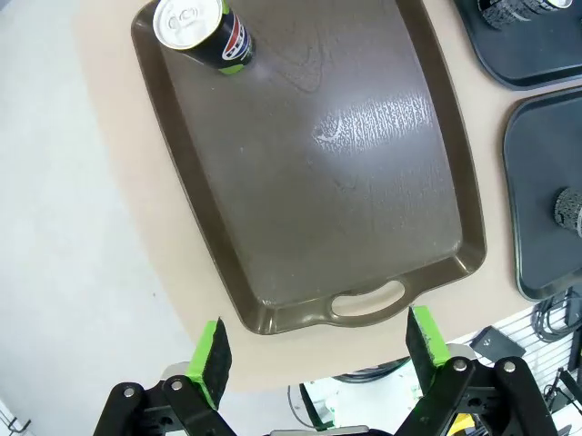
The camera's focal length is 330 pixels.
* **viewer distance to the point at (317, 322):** 35.6 centimeters.
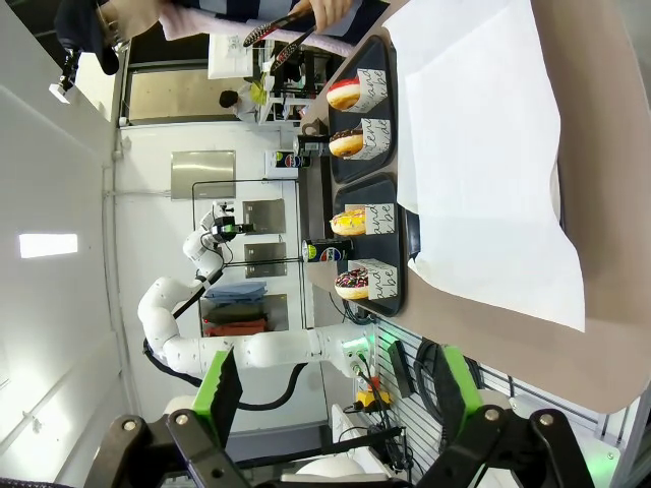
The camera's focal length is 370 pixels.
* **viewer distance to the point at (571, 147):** 28.3 centimeters.
